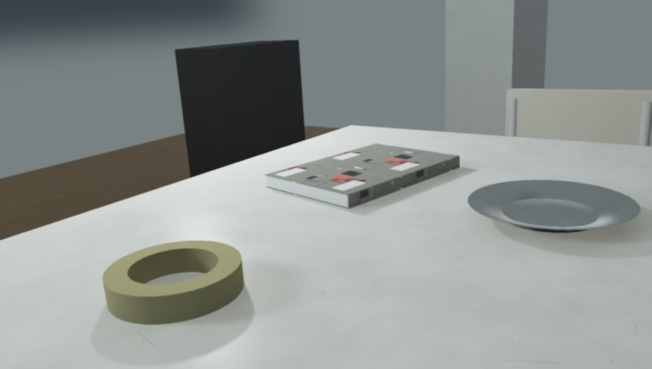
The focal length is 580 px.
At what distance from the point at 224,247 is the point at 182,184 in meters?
0.338

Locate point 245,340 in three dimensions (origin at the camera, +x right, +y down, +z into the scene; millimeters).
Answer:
(-58, 112, 422)

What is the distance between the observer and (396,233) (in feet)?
1.997

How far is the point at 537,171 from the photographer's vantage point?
80.2 cm

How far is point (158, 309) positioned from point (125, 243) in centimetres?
20.0

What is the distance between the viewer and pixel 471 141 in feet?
3.314

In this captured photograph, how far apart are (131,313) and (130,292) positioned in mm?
16

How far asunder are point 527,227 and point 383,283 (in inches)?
7.34

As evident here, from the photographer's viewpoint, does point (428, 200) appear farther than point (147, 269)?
Yes

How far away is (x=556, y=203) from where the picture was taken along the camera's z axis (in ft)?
2.163

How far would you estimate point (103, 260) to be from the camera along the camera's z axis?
581 mm

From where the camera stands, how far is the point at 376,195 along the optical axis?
2.375 feet

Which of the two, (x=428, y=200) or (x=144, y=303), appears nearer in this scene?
(x=144, y=303)

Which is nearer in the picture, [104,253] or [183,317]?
[183,317]

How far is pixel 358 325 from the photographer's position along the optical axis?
17.03 inches

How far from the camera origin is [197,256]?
1.758 ft

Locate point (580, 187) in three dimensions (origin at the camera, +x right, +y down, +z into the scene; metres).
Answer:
(0.295, 0.003, 0.679)
